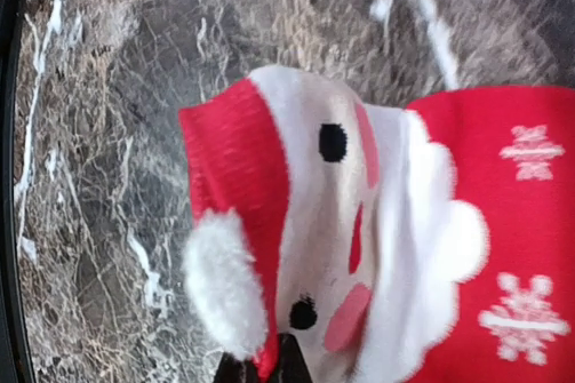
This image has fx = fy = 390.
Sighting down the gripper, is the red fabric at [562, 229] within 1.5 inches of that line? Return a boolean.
False
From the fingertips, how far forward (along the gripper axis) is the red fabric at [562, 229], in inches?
Around 0.6 inches
